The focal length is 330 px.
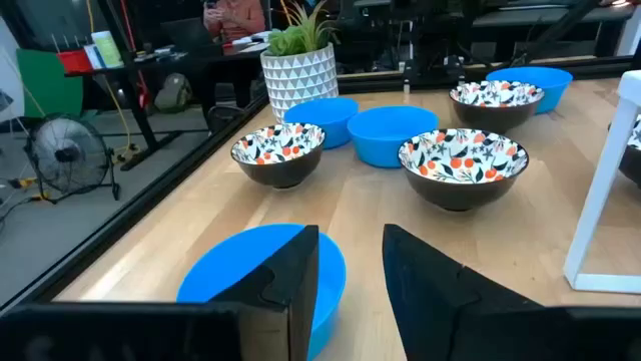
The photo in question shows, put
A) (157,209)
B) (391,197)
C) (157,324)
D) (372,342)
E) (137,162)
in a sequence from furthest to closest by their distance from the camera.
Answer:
(137,162) → (157,209) → (391,197) → (372,342) → (157,324)

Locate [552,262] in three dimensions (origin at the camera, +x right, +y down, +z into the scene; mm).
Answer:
(189, 65, 265)

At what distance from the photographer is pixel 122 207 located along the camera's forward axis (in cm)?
41.3

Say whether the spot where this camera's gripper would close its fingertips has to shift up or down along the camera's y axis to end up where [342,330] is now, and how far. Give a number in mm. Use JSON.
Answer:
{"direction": "down", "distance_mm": 89}

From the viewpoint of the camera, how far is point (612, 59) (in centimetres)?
63.2

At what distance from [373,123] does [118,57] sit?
2148mm

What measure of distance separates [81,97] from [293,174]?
3692 millimetres

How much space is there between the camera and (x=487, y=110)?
410 millimetres

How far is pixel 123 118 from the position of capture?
3144 millimetres

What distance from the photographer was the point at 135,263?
0.341 meters

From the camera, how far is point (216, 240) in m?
0.355

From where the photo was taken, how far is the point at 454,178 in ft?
1.204

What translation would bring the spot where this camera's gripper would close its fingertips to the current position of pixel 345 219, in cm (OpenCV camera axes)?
(1.4, 1.9, 24.4)

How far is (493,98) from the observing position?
1.609ft

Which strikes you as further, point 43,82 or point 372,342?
point 43,82

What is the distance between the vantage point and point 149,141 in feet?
8.590

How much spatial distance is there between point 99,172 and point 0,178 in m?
1.090

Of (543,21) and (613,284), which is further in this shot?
(543,21)

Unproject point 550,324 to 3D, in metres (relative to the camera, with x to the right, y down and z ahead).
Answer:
(0.029, 0.018, 0.041)

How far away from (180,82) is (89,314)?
3.646 metres

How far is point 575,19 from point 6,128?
14.484ft

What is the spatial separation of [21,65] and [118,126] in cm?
101.5

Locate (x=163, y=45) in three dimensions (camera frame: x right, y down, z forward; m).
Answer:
(-1.136, -0.983, 2.289)

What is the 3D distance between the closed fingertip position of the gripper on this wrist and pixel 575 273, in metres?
0.217

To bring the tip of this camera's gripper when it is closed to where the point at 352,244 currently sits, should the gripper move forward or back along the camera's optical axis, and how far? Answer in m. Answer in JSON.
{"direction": "forward", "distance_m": 0.209}

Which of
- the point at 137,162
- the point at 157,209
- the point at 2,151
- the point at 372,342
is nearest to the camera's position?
the point at 372,342

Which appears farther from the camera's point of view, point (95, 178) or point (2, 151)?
point (2, 151)
